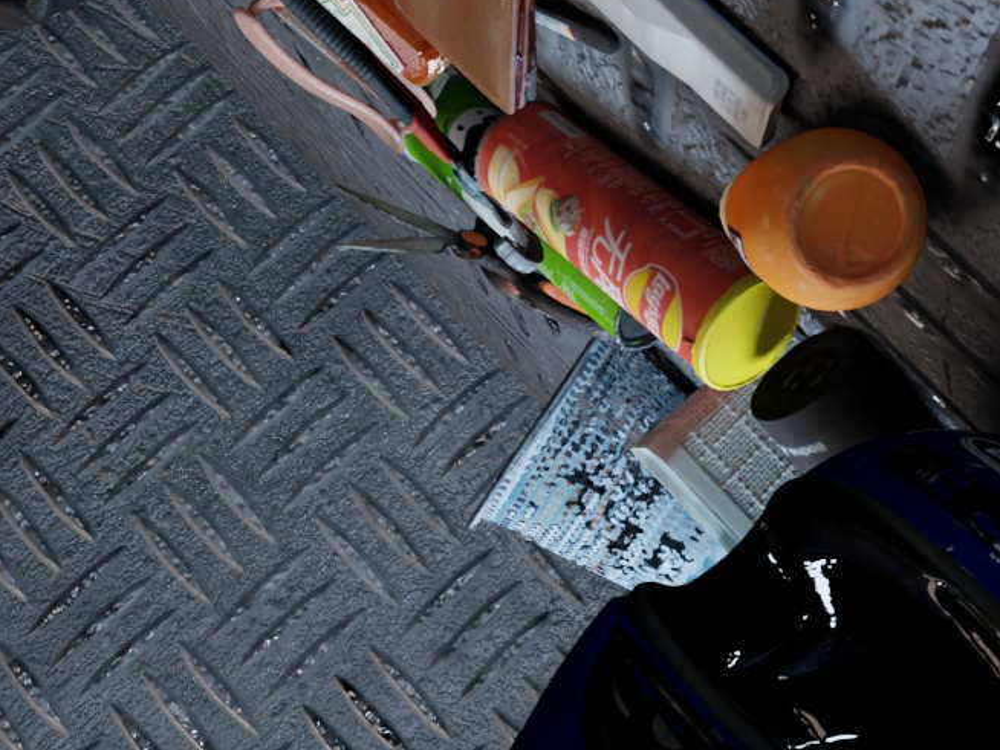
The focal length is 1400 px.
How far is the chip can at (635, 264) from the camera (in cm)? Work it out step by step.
Edges: (496, 119), (774, 362)
Real size parallel to the image plane ≈ 20.9 cm
Apparent size = sqrt((774 - 496)^2 + (362 - 119)^2) = 369 px
Depth = focal length * real size / apparent size = 1400 * 20.9 / 369 = 79.3 cm
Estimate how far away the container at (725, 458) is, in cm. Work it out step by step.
Edges: (667, 414), (760, 514)
Real size parallel to the image plane ≈ 8.0 cm
Apparent size = sqrt((760 - 667)^2 + (514 - 414)^2) = 137 px
Depth = focal length * real size / apparent size = 1400 * 8.0 / 137 = 81.8 cm
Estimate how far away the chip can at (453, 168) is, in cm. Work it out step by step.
Edges: (421, 90), (650, 347)
Real size parallel to the image plane ≈ 23.1 cm
Apparent size = sqrt((650 - 421)^2 + (347 - 90)^2) = 344 px
Depth = focal length * real size / apparent size = 1400 * 23.1 / 344 = 94.0 cm
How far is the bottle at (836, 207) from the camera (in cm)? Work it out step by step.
Edges: (719, 215), (927, 215)
Real size parallel to the image plane ≈ 8.2 cm
Apparent size = 927 - 719 = 208 px
Depth = focal length * real size / apparent size = 1400 * 8.2 / 208 = 55.2 cm
